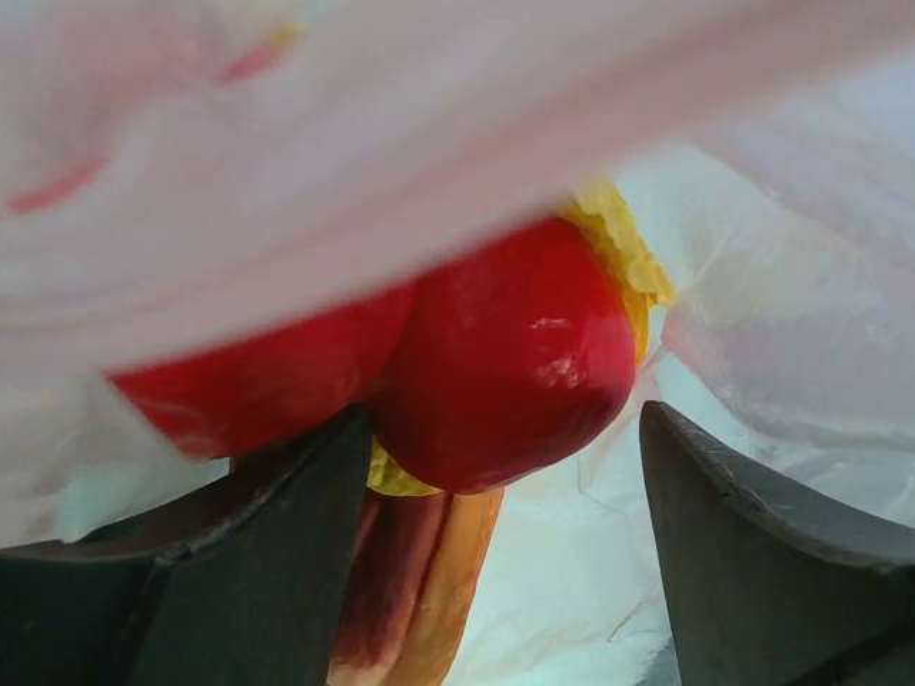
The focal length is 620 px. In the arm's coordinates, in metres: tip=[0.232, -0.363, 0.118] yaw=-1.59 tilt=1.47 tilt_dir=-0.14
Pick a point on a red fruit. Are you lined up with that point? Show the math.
Red fruit: pixel (503, 386)
Going straight down, the gripper lands at: (504, 417)
Error right in the picture: about -0.016 m
Error up in the picture: about -0.001 m
Picture right, in the arm's axes = (cos(yaw), sin(yaw)) = (cos(-1.59), sin(-1.59)) = (-0.019, -1.000)
Picture up, in the arm's axes = (-sin(yaw), cos(yaw)) = (1.000, -0.019)
Move = error right * picture right + error up * picture up = -0.016 * (-0.019, -1.000) + (-0.001) * (1.000, -0.019) = (-0.001, 0.016) m
Goal = tip + move = (0.232, -0.363) + (-0.001, 0.016) = (0.231, -0.347) m
Length of the move = sqrt((-0.001)^2 + 0.016^2) = 0.016 m
Lined up (within 0.02 m)? 0.016 < 0.02, so yes
